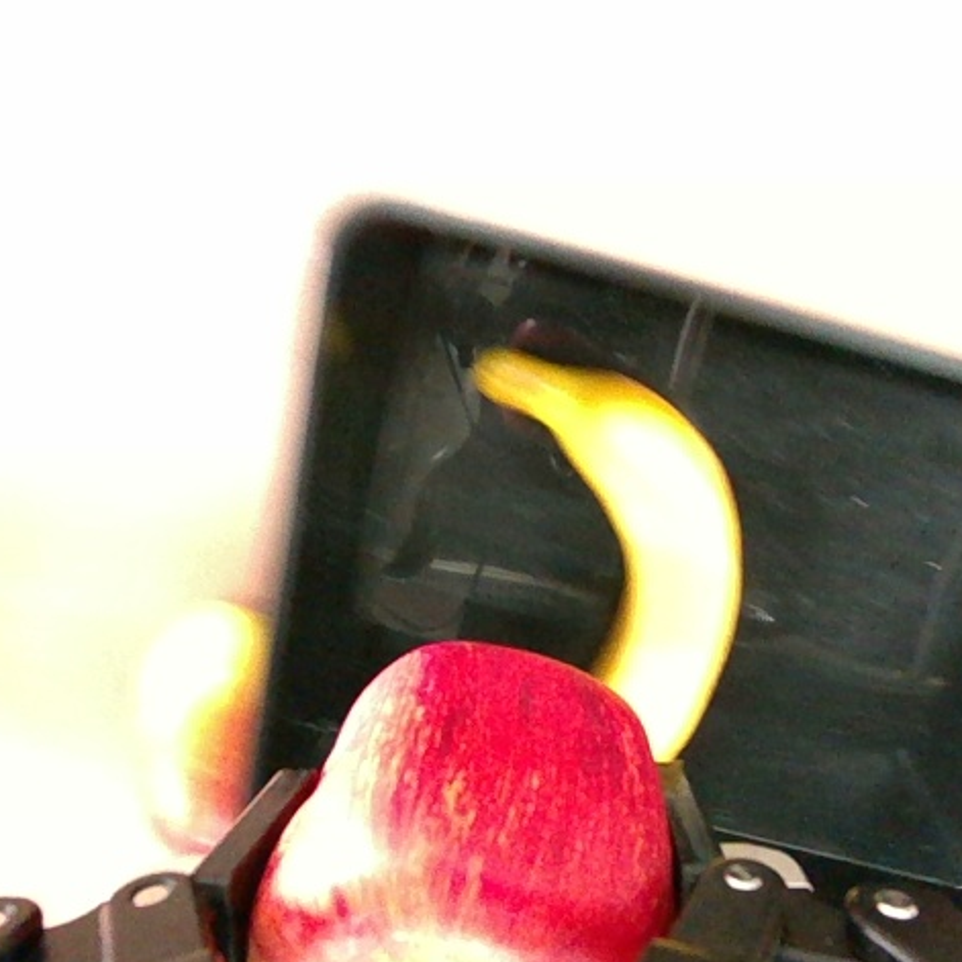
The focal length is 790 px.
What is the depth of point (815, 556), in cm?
29.5
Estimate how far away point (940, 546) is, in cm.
29.1
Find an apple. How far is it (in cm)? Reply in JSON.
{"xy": [478, 836], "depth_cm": 10.7}
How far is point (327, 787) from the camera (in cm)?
11.8
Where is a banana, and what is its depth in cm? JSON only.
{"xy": [656, 474], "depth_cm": 25.4}
